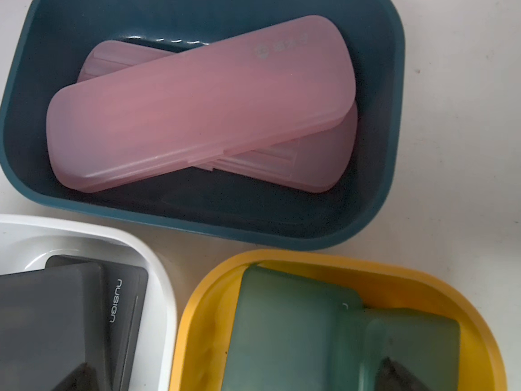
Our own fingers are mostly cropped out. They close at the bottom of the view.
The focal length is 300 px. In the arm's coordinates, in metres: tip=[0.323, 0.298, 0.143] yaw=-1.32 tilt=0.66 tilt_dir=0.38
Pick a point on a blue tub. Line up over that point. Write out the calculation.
Blue tub: pixel (174, 3)
Spot straight below the gripper: (250, 331)
Offset right in the image ≈ -0.062 m
Offset up in the image ≈ 0.224 m
Image right, in the arm's axes = (cos(yaw), sin(yaw)) = (cos(-1.32), sin(-1.32)) = (0.248, -0.969)
Image up, in the arm's axes = (-sin(yaw), cos(yaw)) = (0.969, 0.248)
Move = offset right × image right + offset up × image up = -0.062 × (0.248, -0.969) + 0.224 × (0.969, 0.248) = (0.202, 0.116) m
Goal = tip + move = (0.323, 0.298) + (0.202, 0.116) = (0.525, 0.414) m
Length of the move = √(0.202² + 0.116²) = 0.233 m
Lined up already (within 0.02 m)? 0.233 ≥ 0.02, so no
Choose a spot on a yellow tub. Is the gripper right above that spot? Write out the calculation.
Yellow tub: pixel (389, 286)
Spot straight below the gripper: (250, 331)
Offset right in the image ≈ 0.076 m
Offset up in the image ≈ 0.024 m
Image right, in the arm's axes = (cos(yaw), sin(yaw)) = (cos(-1.32), sin(-1.32)) = (0.248, -0.969)
Image up, in the arm's axes = (-sin(yaw), cos(yaw)) = (0.969, 0.248)
Move = offset right × image right + offset up × image up = 0.076 × (0.248, -0.969) + 0.024 × (0.969, 0.248) = (0.042, -0.068) m
Goal = tip + move = (0.323, 0.298) + (0.042, -0.068) = (0.365, 0.230) m
Length of the move = √(0.042² + (-0.068)²) = 0.080 m
Lined up (within 0.02 m)? 0.080 ≥ 0.02, so no
